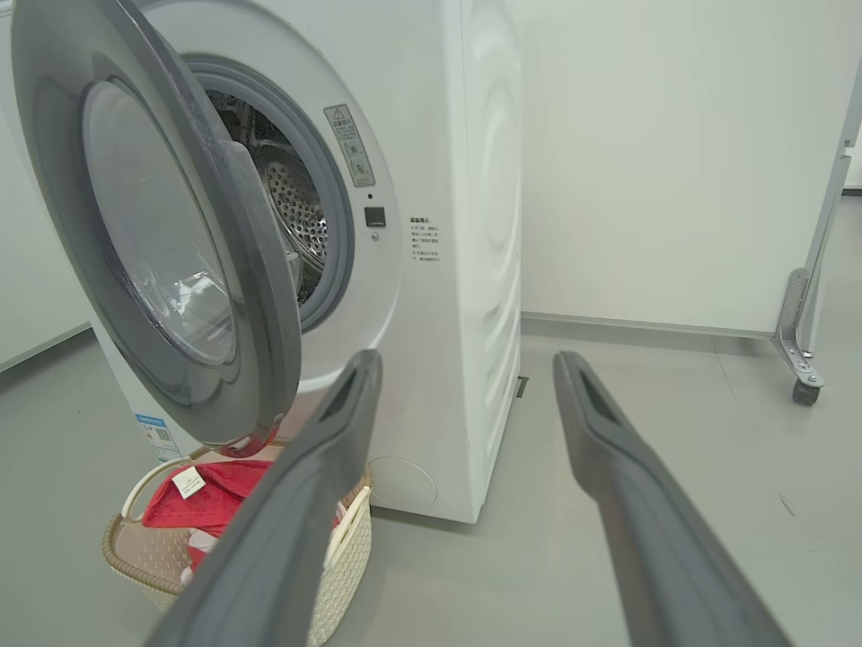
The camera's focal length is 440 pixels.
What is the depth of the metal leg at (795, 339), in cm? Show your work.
Actual span ≈ 24.8 cm
Edges: (788, 285), (803, 402)
Span in pixels = sqrt((803 - 788)^2 + (402 - 285)^2) = 118 px
Depth = focal length * actual span / span in pixels = 440 * 24.8 / 118 = 92.5 cm
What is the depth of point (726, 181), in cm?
86.1
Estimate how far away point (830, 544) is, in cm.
58.8
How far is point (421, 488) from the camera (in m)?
0.632
